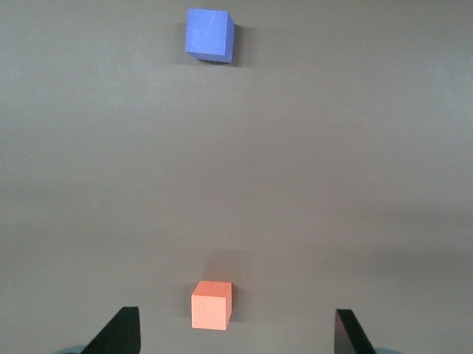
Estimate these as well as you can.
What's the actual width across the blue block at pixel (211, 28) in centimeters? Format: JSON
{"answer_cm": 6.8}
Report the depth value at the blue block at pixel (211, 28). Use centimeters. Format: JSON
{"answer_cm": 48.1}
